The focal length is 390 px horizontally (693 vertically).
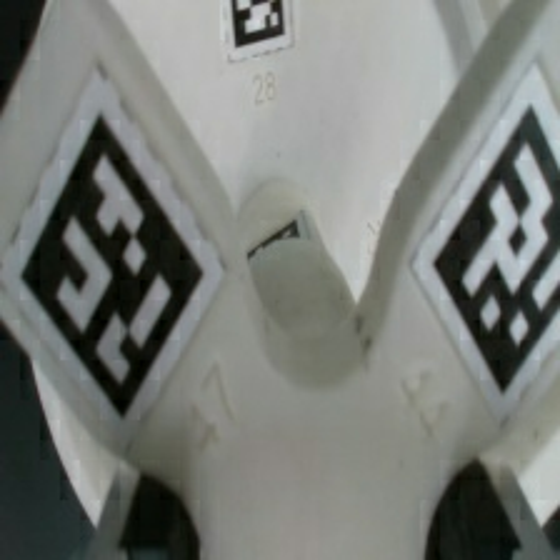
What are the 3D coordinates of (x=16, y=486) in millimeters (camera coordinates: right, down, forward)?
(-122, 54, 180)

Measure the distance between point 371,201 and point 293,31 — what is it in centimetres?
5.2

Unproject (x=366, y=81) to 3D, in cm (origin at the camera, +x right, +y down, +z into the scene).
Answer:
(3.4, -4.5, 16.2)

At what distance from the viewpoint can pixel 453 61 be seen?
0.164 m

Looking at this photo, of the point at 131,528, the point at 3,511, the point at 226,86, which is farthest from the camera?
the point at 3,511

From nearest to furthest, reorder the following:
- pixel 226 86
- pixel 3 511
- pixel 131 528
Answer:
1. pixel 131 528
2. pixel 226 86
3. pixel 3 511

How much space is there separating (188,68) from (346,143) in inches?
2.59

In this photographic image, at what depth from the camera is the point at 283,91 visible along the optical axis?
0.522 ft

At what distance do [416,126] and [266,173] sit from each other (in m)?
0.064

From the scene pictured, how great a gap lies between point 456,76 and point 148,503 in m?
0.152

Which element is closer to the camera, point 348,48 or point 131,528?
point 131,528

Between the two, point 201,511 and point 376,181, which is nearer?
point 201,511

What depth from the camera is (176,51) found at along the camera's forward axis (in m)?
0.153

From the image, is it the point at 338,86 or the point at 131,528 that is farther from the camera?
the point at 338,86

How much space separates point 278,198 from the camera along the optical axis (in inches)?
6.27

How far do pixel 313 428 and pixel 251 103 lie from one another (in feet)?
0.350

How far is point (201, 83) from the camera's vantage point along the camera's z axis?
0.156m

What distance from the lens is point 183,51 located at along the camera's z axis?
15.3cm

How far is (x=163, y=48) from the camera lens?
0.152 m

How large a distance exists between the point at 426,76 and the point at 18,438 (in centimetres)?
19.8

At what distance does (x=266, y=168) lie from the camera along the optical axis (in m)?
0.164

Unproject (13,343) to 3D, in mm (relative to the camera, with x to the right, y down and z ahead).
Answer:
(-116, 16, 170)

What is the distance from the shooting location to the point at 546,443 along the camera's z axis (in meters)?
0.178
